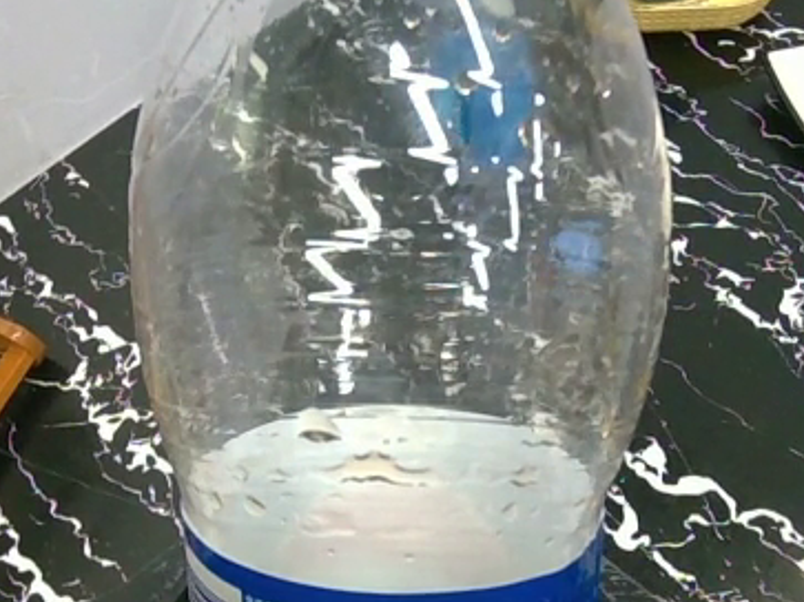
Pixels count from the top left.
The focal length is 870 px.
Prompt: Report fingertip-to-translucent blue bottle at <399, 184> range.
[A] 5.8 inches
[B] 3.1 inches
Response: [B]

